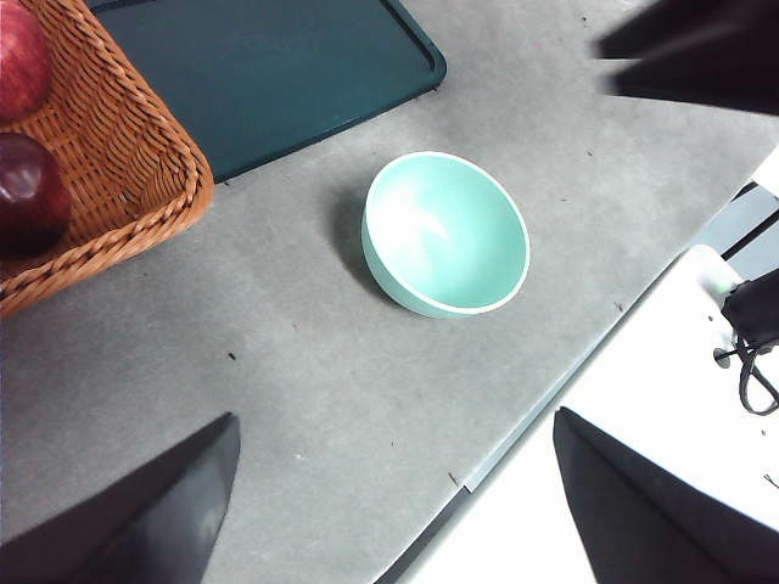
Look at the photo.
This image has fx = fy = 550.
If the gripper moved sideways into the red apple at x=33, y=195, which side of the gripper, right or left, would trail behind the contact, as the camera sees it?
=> Right
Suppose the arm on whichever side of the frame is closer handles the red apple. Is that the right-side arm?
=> No
